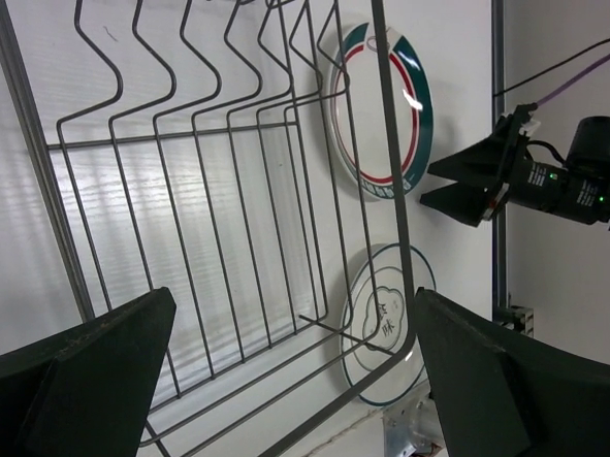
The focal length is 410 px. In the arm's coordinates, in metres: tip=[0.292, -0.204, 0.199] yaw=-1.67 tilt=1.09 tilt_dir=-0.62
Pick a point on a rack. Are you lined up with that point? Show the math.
Rack: pixel (180, 183)
Spot straight below the gripper: (112, 275)
Offset right in the picture ≈ 0.049 m
Offset up in the picture ≈ 0.070 m
Picture right, in the arm's axes = (cos(yaw), sin(yaw)) = (cos(-1.67), sin(-1.67)) = (-0.099, -0.995)
Picture up, in the arm's axes = (-sin(yaw), cos(yaw)) = (0.995, -0.099)
Move = offset right × picture right + offset up × picture up = 0.049 × (-0.099, -0.995) + 0.070 × (0.995, -0.099) = (0.065, -0.056) m
New position = tip + move = (0.292, -0.204) + (0.065, -0.056) = (0.357, -0.260) m
Distance to move = √(0.065² + (-0.056)²) = 0.086 m
Lined up (within 0.02 m)? 0.086 ≥ 0.02, so no
